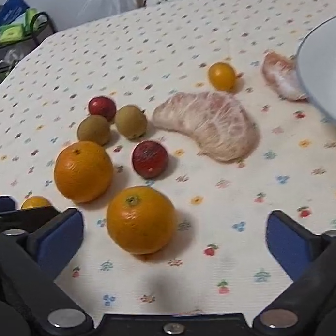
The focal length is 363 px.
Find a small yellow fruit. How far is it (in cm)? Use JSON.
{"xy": [221, 76], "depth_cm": 29.6}
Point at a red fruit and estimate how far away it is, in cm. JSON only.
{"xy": [150, 158], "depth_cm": 23.9}
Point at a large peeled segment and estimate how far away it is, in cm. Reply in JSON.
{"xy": [209, 126], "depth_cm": 25.2}
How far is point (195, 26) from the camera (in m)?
0.441
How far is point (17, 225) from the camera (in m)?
0.178
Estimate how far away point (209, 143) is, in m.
0.244
